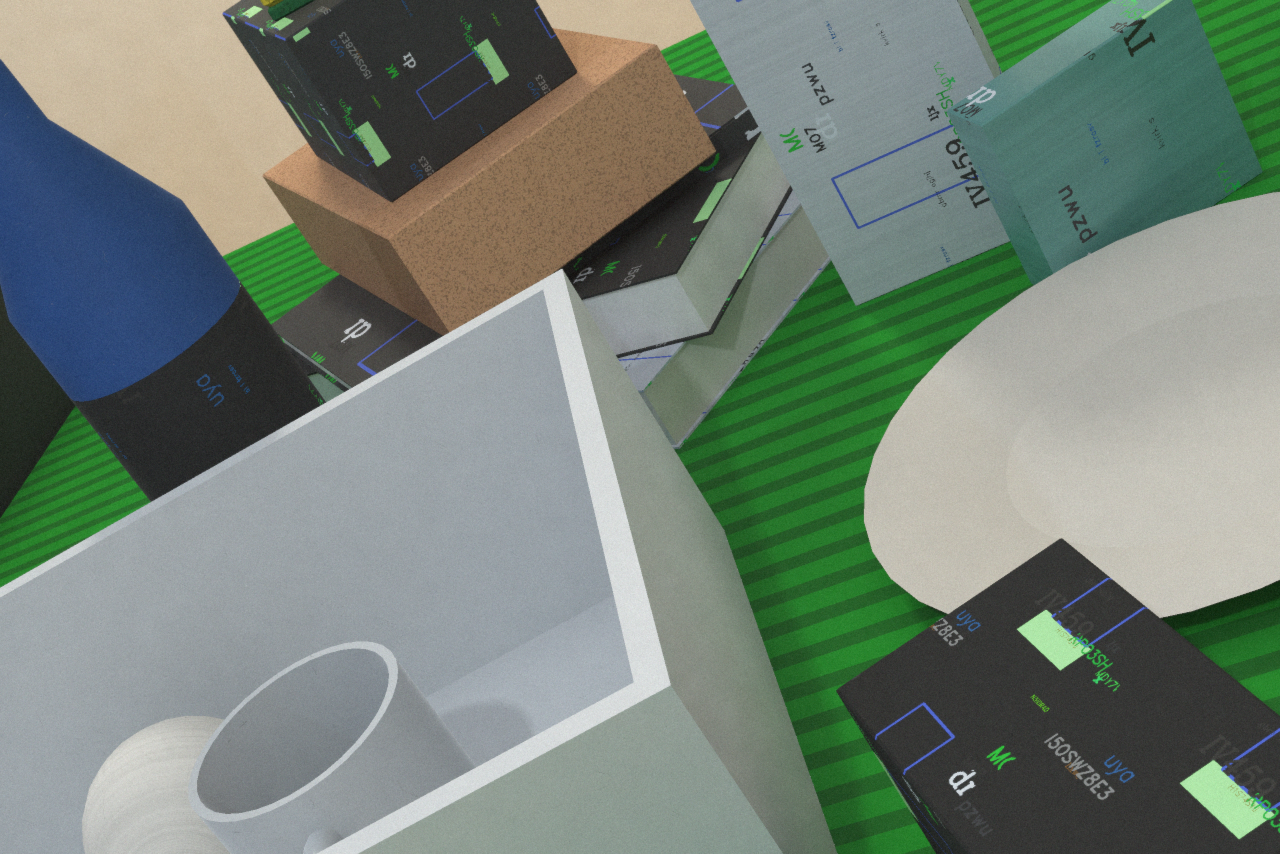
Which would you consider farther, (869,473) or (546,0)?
(546,0)

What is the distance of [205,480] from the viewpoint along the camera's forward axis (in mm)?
680

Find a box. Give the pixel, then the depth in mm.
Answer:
(402, 77), 788 mm

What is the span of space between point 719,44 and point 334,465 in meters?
0.223

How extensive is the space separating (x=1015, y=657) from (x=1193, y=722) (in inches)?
2.15

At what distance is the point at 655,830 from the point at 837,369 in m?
0.351

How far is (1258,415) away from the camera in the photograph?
611 millimetres

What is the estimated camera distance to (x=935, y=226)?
790 mm

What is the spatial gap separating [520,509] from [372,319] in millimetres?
197

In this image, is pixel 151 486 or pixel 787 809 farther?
pixel 151 486

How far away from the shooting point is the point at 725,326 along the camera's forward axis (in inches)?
32.08

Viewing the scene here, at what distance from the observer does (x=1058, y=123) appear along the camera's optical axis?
2.306ft

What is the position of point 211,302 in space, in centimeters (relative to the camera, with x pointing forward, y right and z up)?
(71.3, -15.5, 4.5)

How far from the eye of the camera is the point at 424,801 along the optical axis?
45.1 cm

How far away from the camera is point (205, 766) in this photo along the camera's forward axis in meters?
0.579

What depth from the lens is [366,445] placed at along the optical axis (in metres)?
0.682

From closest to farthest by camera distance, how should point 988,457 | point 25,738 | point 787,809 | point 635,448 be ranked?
1. point 787,809
2. point 635,448
3. point 988,457
4. point 25,738

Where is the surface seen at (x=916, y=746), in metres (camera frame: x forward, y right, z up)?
(0.452, 0.063, -0.073)
